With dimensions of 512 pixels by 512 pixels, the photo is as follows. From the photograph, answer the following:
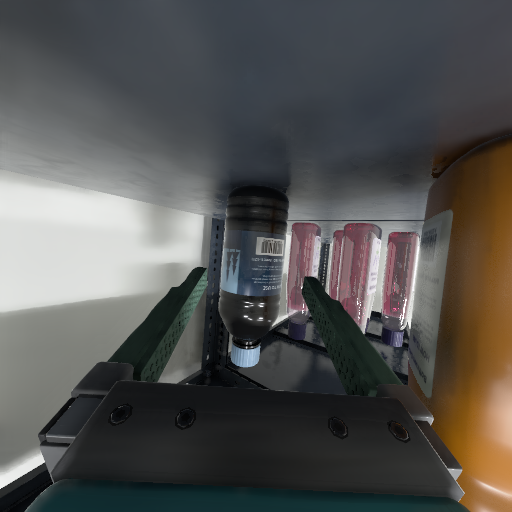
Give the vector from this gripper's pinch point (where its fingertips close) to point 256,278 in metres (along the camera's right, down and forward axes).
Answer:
(0.001, 0.000, 0.013)

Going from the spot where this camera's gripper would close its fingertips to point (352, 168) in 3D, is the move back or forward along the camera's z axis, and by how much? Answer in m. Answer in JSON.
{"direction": "back", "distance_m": 0.035}

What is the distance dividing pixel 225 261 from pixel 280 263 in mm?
54

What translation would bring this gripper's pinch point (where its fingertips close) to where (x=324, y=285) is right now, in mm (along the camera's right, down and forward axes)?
(436, 166, 1083)

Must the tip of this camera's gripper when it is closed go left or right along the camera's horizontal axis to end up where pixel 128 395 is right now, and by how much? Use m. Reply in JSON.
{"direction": "left", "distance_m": 0.032}

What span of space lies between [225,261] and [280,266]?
0.179ft

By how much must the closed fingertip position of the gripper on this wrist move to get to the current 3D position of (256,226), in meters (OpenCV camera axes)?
(0.001, -0.048, 0.011)

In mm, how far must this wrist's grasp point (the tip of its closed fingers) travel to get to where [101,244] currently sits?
293

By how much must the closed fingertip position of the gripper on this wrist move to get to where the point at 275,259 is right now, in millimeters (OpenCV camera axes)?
(19, -18, 20)

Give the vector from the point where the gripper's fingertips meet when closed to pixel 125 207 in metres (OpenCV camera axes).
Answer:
(-0.225, -0.105, 0.174)

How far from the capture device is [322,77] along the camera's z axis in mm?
65

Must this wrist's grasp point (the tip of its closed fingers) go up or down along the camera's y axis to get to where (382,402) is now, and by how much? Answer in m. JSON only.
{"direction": "down", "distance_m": 0.020}

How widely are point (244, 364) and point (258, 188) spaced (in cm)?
17.5

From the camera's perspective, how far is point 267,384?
0.481 m

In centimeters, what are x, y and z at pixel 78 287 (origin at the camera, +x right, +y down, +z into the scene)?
(-26.9, 4.8, 29.9)

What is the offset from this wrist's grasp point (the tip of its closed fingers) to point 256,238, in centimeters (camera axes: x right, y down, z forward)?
(0.1, -3.7, 1.2)

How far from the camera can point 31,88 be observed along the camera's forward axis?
82 mm

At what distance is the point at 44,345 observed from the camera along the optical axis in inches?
10.79

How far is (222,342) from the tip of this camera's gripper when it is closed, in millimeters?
385

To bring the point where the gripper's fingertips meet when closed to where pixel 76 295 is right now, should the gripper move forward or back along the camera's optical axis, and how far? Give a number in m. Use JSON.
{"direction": "forward", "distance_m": 0.131}
